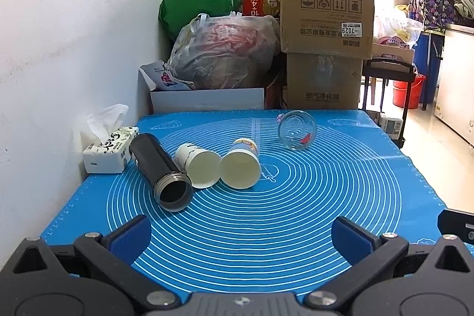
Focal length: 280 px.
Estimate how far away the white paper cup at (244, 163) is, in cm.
46.7
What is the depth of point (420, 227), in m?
0.349
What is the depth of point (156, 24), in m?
0.910
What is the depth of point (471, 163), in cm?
134.6
